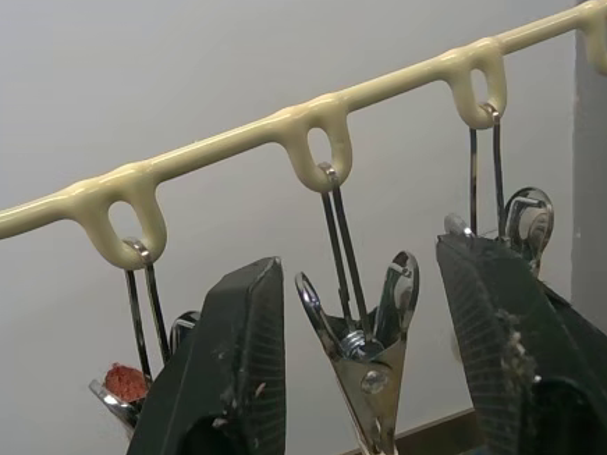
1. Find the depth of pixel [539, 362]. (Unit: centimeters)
6.5
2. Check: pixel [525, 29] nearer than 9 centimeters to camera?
No
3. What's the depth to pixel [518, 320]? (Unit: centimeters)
7.1
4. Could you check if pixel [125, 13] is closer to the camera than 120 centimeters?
Yes
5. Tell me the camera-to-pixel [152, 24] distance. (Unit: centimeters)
69.6
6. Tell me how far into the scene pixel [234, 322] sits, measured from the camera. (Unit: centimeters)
7.9
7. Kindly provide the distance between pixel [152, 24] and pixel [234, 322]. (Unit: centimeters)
69.6
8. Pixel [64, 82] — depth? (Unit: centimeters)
69.5
